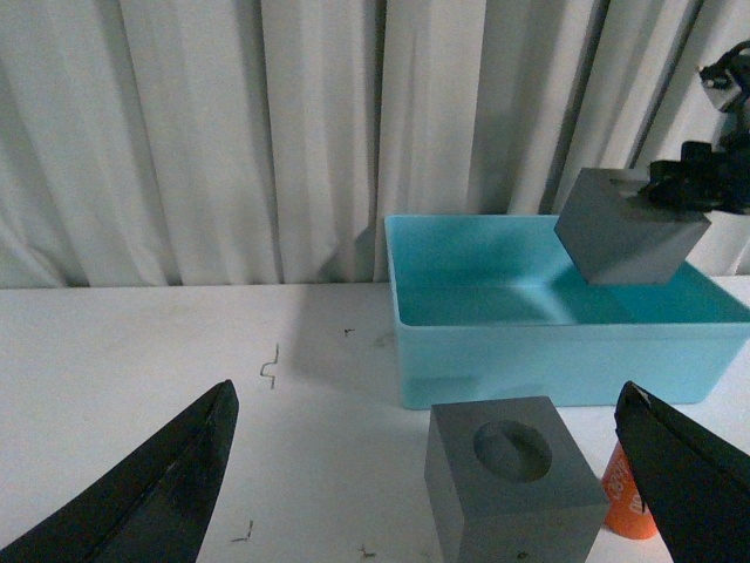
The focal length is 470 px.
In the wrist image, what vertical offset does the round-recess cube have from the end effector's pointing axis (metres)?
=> 0.186 meters down.
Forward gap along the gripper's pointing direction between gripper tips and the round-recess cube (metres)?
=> 0.123 meters.
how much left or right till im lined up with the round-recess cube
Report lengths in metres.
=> 0.079 meters right.
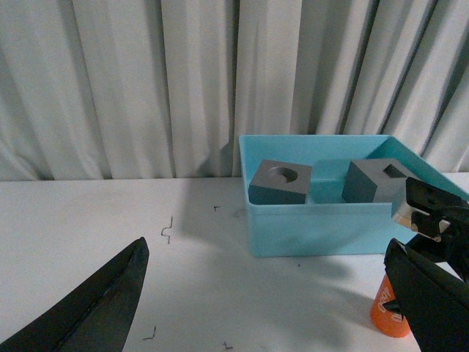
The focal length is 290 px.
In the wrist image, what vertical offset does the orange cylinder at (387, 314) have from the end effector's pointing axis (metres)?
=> 0.222 meters down.
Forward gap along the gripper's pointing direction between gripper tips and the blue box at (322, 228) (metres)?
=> 0.239 meters.
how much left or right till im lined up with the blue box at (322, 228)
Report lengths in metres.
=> 0.114 meters right.
